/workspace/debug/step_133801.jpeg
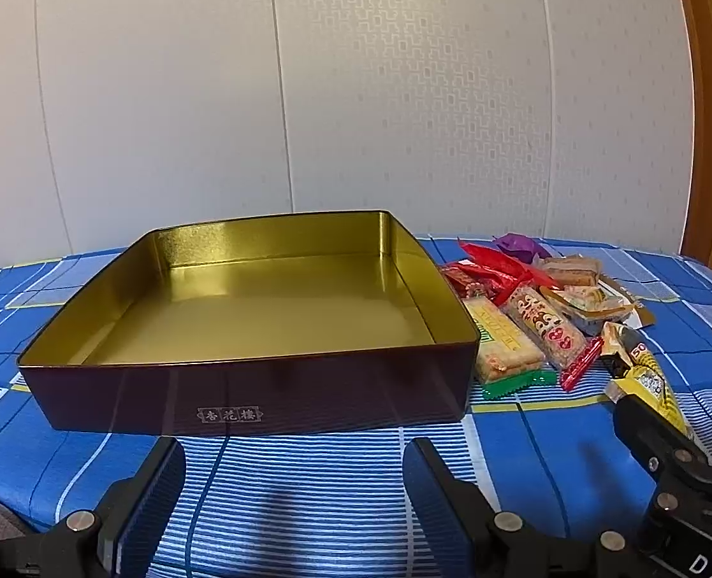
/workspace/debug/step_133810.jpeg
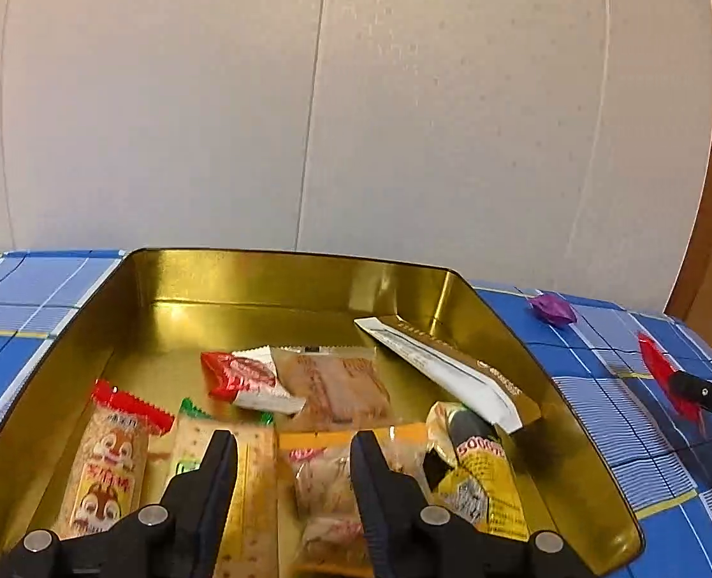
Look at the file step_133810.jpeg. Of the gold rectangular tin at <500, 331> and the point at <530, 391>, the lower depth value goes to the point at <530, 391>.
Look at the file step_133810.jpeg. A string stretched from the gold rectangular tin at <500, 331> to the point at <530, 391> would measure 2 inches.
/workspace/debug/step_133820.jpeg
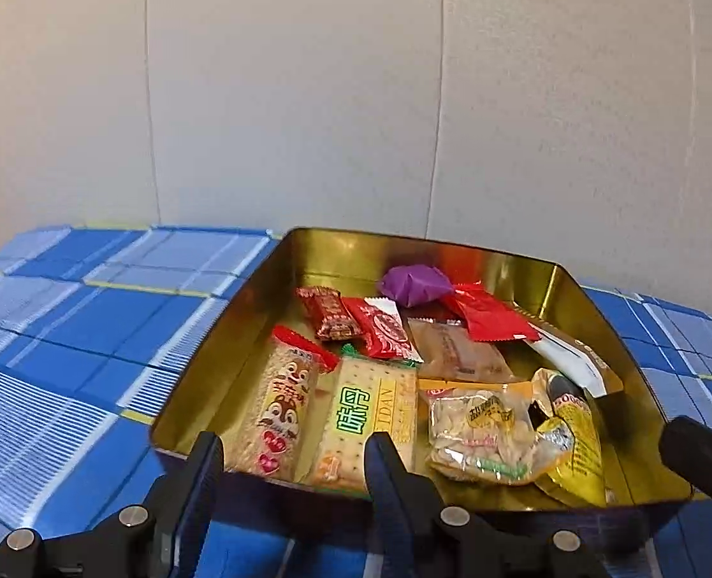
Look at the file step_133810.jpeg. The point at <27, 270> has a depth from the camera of 13 inches.
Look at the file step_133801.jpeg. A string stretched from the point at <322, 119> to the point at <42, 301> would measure 17 inches.
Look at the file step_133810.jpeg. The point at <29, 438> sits 5 inches from the camera.
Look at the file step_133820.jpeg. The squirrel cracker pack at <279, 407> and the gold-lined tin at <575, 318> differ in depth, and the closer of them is the squirrel cracker pack.
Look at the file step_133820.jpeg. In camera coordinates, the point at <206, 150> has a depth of 19 inches.
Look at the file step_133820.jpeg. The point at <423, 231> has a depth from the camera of 21 inches.
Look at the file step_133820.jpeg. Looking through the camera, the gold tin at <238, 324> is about 10 inches away.
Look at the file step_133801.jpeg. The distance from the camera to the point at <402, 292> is 14 inches.
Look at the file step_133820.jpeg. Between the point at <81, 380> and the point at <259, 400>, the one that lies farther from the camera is the point at <81, 380>.
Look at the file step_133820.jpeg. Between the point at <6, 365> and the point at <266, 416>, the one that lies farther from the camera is the point at <6, 365>.
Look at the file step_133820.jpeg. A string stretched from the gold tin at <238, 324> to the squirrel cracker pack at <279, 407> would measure 3 inches.
